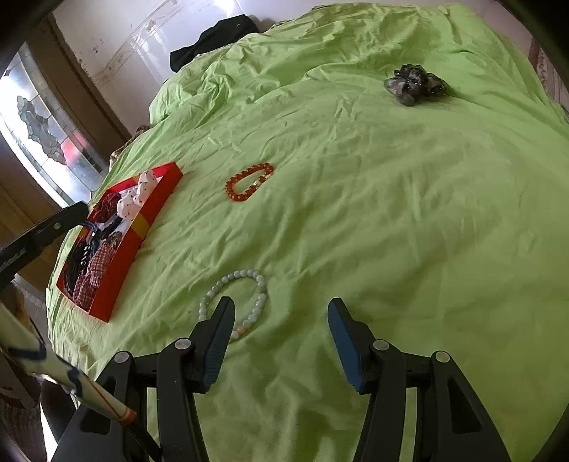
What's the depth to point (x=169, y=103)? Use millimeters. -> 528
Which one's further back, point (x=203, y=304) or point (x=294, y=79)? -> point (x=294, y=79)
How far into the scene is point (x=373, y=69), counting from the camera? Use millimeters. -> 286
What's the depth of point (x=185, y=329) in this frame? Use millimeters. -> 152
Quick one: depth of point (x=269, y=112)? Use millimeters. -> 342
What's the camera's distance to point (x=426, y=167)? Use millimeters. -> 164
